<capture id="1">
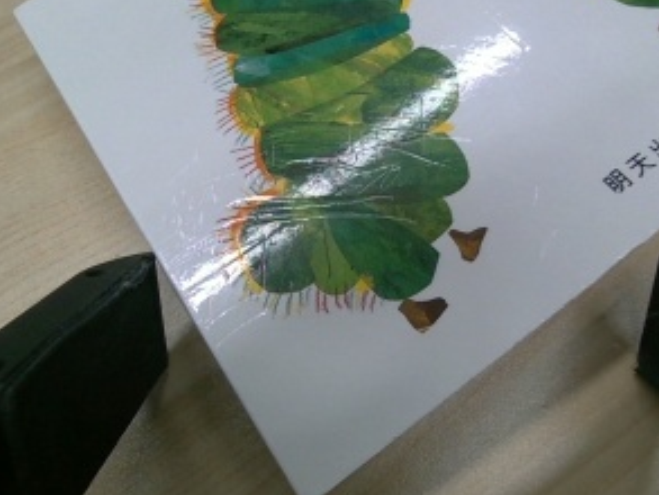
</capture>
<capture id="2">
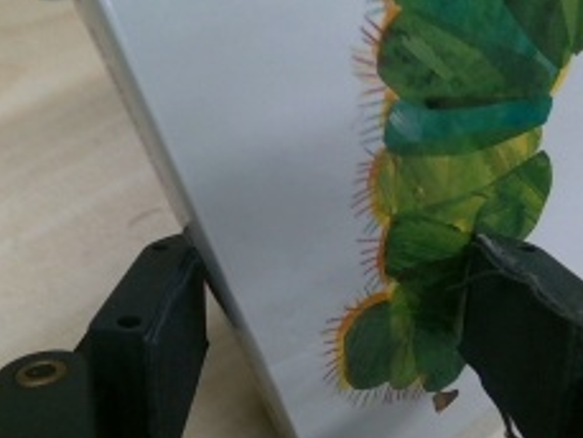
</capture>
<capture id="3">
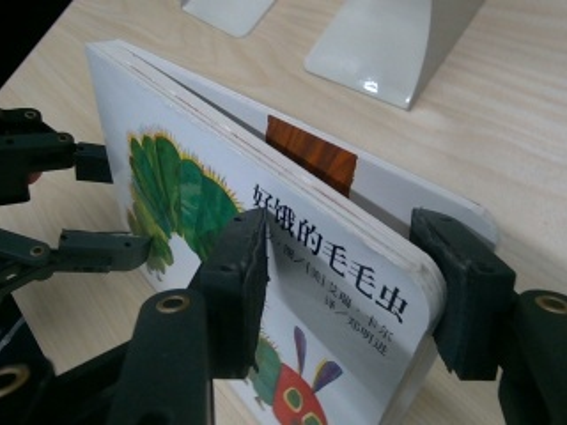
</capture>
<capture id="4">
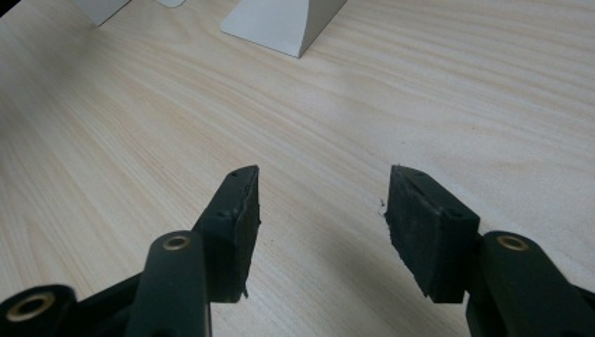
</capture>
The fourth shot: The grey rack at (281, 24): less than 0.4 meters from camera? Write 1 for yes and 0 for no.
1
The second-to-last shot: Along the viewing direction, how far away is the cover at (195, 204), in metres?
0.156 meters or so.
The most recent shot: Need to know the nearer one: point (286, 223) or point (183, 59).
Point (286, 223), by the look of it.
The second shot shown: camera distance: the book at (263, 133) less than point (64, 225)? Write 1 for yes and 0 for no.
1
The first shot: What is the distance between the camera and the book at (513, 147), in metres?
The book at (513, 147) sits about 0.083 meters away.
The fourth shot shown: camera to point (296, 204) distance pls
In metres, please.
It's roughly 0.156 meters from the lens.
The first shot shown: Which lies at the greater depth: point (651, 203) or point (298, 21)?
That's point (298, 21).
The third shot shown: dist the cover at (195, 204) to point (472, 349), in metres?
Straight line: 0.114 meters.
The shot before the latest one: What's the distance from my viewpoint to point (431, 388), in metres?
Close to 0.163 meters.
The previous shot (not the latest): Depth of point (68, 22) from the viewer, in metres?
About 0.410 meters.
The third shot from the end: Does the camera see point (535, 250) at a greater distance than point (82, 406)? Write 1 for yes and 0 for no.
1
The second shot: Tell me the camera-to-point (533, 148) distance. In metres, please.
Close to 0.095 meters.
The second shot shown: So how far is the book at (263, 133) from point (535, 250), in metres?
Just about 0.048 meters.
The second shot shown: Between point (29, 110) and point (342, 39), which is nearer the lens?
The nearer one is point (342, 39).
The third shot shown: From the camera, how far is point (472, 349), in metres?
0.071 meters or so.
